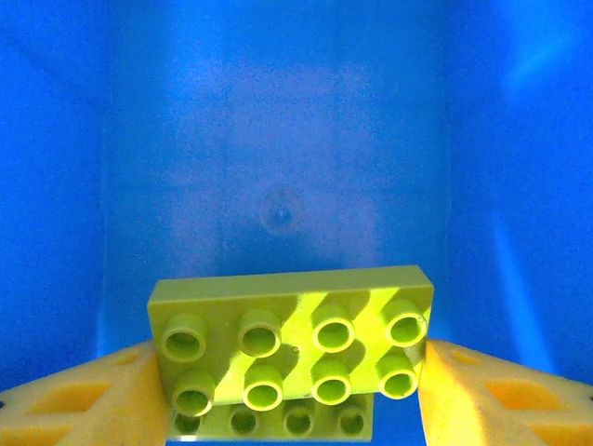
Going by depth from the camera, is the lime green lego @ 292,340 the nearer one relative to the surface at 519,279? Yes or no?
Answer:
yes
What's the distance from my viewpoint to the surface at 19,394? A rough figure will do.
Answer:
7 cm
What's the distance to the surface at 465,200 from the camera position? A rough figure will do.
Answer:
13 cm
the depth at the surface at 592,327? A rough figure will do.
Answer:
8 cm
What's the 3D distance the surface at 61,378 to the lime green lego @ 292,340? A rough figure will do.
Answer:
5 cm
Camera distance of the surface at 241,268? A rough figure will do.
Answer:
13 cm
